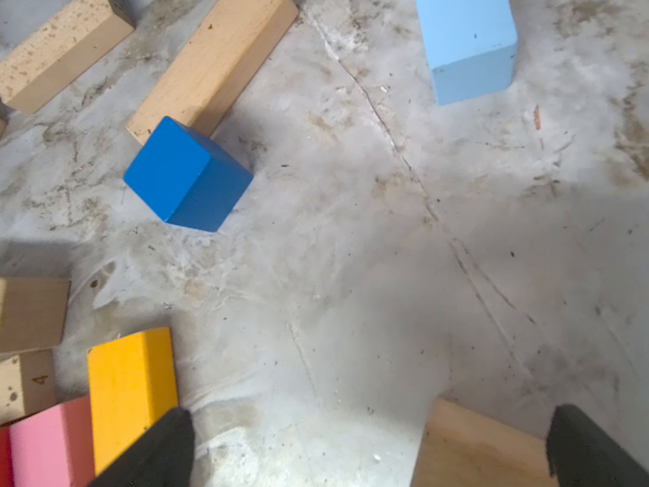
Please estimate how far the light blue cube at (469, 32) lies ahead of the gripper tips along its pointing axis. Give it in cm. The light blue cube at (469, 32): 7.7 centimetres.
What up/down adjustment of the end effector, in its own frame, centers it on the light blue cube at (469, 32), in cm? It's 7.6 centimetres up.
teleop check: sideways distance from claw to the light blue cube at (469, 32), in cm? Looks like 3.0 centimetres right.
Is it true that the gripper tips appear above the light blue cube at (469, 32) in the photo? No.
